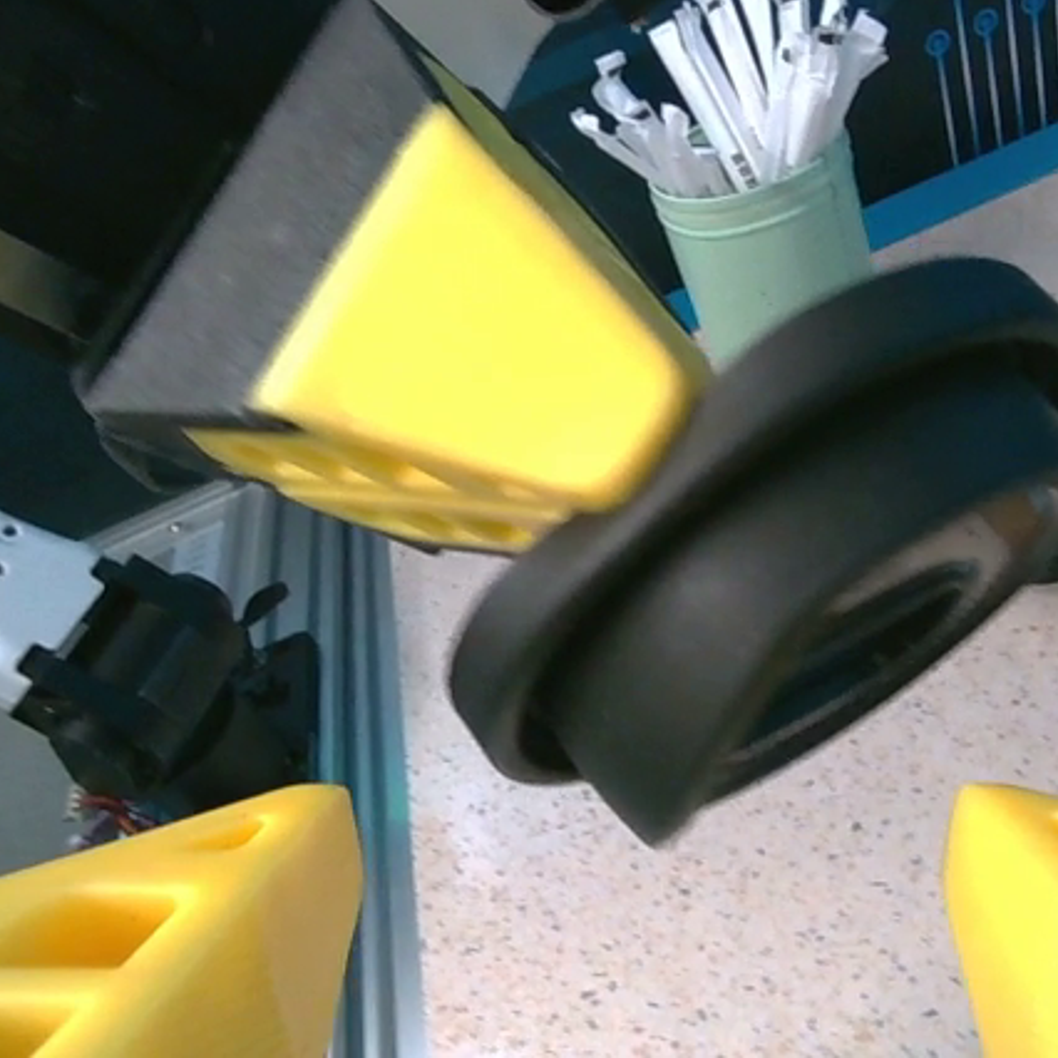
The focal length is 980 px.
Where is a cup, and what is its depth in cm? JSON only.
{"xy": [761, 252], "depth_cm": 49.7}
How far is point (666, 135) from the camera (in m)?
0.45
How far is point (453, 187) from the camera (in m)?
0.09
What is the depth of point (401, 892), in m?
0.44
